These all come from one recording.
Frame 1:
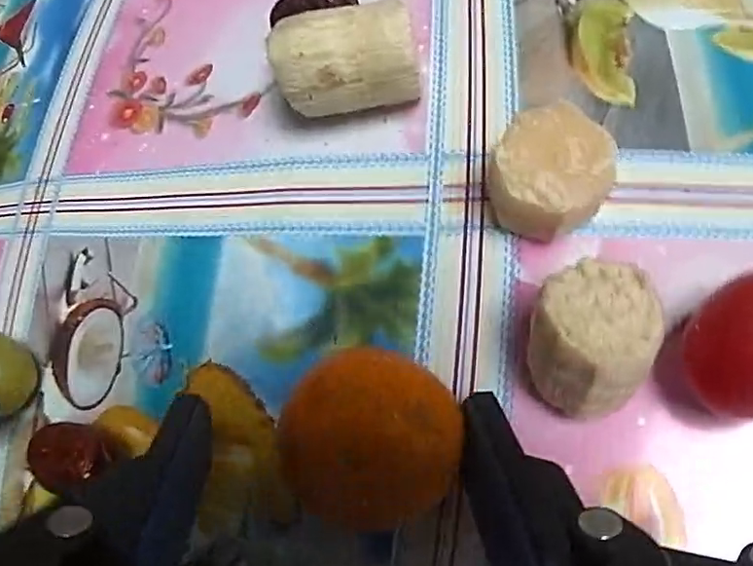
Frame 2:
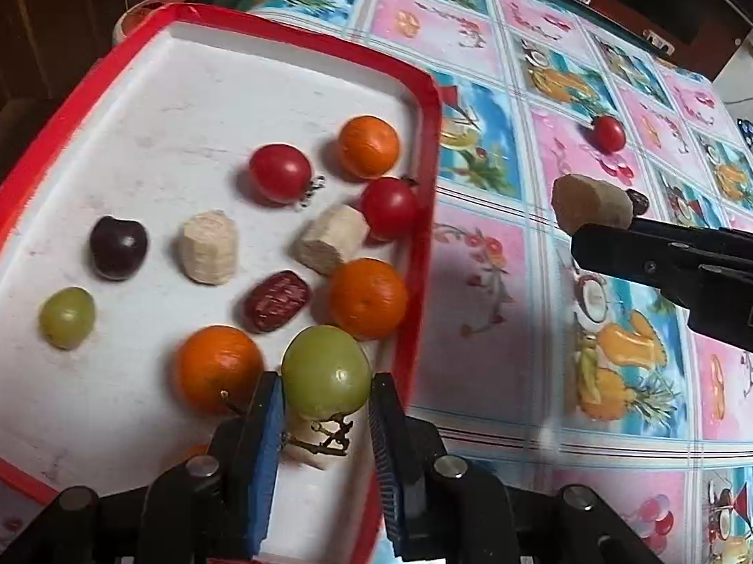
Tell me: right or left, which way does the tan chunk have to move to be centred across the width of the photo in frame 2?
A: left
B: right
B: right
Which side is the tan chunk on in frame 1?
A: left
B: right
B: right
